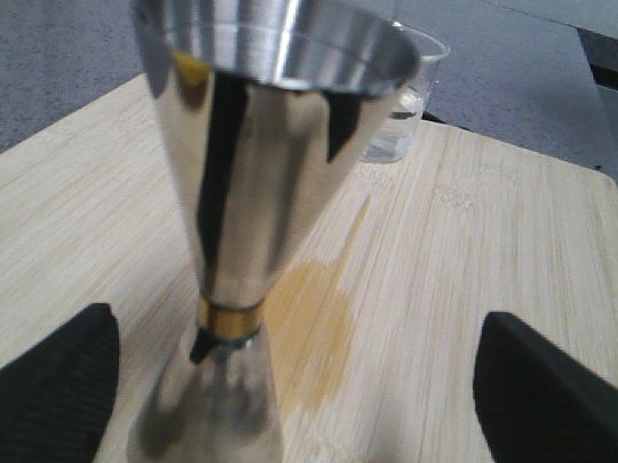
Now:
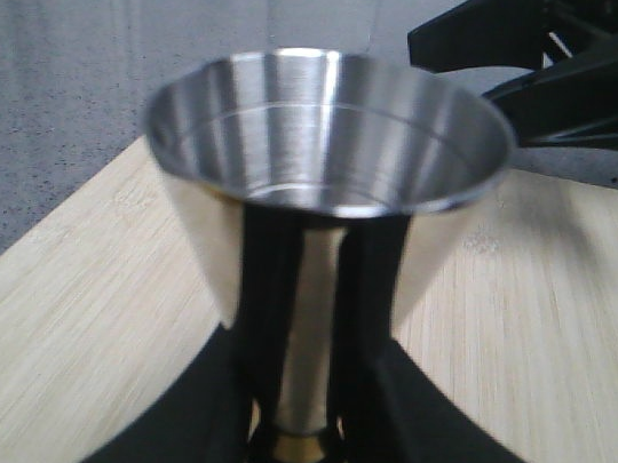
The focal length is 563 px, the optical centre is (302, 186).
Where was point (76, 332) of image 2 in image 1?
[71, 219]
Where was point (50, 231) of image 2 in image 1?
[57, 136]
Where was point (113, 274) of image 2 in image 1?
[111, 178]
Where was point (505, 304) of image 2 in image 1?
[469, 250]
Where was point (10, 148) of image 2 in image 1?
[28, 66]
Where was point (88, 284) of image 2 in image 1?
[87, 183]
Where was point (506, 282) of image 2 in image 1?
[474, 233]
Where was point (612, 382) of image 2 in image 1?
[555, 324]
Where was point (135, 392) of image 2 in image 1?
[118, 273]
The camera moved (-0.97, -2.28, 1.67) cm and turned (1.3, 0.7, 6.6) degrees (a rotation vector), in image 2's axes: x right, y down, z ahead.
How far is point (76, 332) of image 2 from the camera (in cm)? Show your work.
Same point in image 1: (71, 219)
Lens distortion: small
With the camera's turn undone = (71, 219) rotated by (-1.3, -0.7, -6.6) degrees = (69, 259)
Shift in y = 259 - 332 = -73 px
Pixels from centre = 259 - 186 = 73 px
Depth = (focal length × move down - pixels from centre × move ahead) / shift = (563 × (-2.28) - 73 × 1.67) / (-73) = (-1283.64 - 121.91) / (-73) = -1405.55 / (-73) = 19.3 cm
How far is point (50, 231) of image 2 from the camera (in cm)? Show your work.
Same point in image 1: (57, 136)
Lens distortion: small
With the camera's turn undone = (57, 136) rotated by (-1.3, -0.7, -6.6) degrees = (46, 178)
Shift in y = 178 - 231 = -53 px
Pixels from centre = 178 - 186 = -8 px
Depth = (focal length × move down - pixels from centre × move ahead) / shift = (563 × (-2.28) - (-8) × 1.67) / (-53) = (-1283.64 - (-13.36)) / (-53) = -1270.28 / (-53) = 24.0 cm
